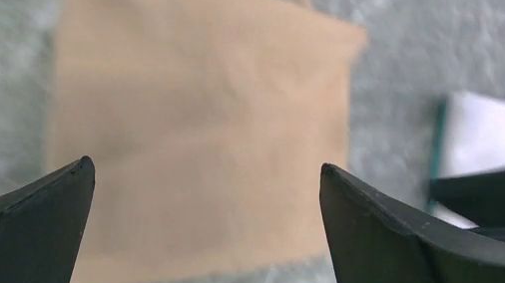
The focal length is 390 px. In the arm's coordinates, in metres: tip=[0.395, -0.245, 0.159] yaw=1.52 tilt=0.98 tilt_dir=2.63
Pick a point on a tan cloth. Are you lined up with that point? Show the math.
Tan cloth: pixel (204, 86)
Where the gripper would land if lowered straight down: (97, 141)
Gap right in the picture ≈ 0.083 m
Gap up in the picture ≈ 0.041 m
Picture right, in the arm's axes = (cos(yaw), sin(yaw)) = (cos(1.52), sin(1.52)) = (0.051, 0.999)
Picture up, in the arm's axes = (-sin(yaw), cos(yaw)) = (-0.999, 0.051)
Move = gap right · picture right + gap up · picture up = 0.083 · (0.051, 0.999) + 0.041 · (-0.999, 0.051) = (-0.037, 0.085) m
Goal = tip + move = (0.395, -0.245) + (-0.037, 0.085) = (0.358, -0.160) m
Length of the move = √((-0.037)² + 0.085²) = 0.093 m
Lined up (within 0.02 m)? 0.093 ≥ 0.02, so no
